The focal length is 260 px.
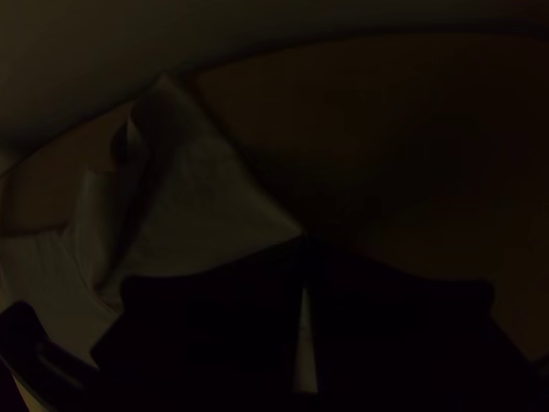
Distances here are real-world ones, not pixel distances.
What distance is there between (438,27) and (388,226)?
15.6 centimetres

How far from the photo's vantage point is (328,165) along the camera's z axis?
0.414 ft

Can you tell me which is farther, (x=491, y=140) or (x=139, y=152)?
(x=139, y=152)

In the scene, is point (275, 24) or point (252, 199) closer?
point (252, 199)

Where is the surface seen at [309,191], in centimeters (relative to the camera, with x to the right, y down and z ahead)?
(1.7, -0.7, 12.8)

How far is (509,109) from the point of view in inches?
3.89

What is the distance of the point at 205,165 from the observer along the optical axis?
13.1cm

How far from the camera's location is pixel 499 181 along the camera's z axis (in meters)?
0.099

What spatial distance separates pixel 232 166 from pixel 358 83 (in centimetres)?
8.1

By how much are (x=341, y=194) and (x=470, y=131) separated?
80 millimetres

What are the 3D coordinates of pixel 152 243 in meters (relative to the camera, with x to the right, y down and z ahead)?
(-0.070, 0.022, 0.138)

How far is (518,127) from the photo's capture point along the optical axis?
0.096 meters

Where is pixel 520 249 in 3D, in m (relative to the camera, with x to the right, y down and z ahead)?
(0.127, 0.029, 0.091)

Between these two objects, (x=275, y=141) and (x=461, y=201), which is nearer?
(x=461, y=201)

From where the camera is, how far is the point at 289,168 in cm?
13.2

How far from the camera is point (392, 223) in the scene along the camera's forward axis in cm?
11.4

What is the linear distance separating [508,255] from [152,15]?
0.260 meters

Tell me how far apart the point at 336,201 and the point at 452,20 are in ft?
0.564

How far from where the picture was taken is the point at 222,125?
0.141 metres

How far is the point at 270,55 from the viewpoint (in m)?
0.146

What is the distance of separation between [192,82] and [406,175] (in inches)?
5.47
